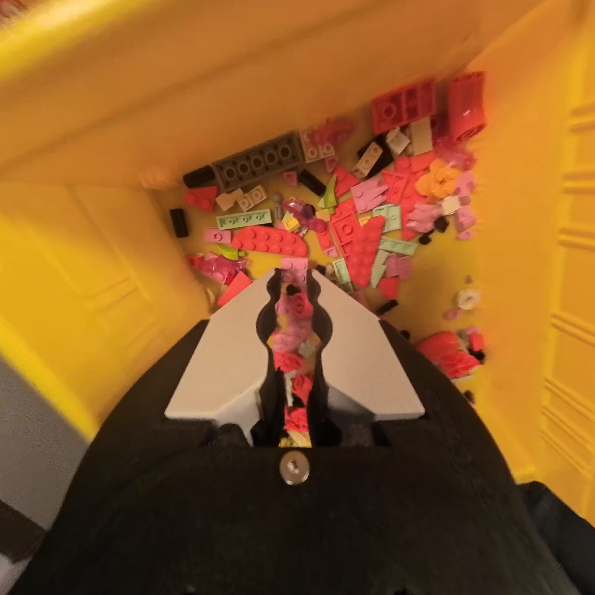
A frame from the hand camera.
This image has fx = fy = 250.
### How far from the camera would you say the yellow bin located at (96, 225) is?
Roughly 4.2 inches.

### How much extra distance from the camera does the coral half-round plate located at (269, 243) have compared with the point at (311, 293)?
Around 1.1 inches deeper.

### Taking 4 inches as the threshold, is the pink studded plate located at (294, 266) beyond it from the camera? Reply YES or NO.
YES

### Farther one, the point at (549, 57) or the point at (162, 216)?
The point at (162, 216) is deeper.

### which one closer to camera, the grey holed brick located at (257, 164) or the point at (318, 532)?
The point at (318, 532) is the nearer one.

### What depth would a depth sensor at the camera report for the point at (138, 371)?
It's roughly 4.1 inches from the lens.

